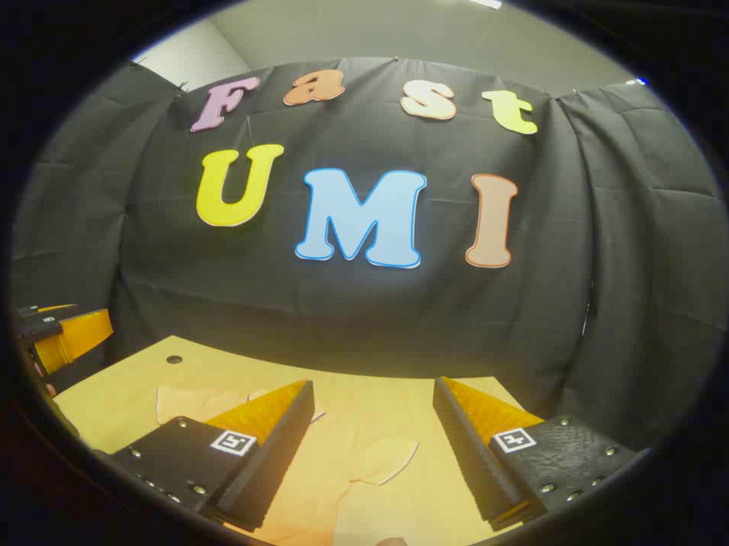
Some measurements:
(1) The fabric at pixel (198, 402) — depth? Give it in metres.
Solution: 0.27m
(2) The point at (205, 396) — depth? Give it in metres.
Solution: 0.29m
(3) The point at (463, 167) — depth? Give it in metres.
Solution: 0.46m
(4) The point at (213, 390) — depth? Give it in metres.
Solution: 0.32m
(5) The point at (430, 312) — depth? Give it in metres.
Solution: 0.50m
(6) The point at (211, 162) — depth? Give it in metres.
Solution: 0.49m
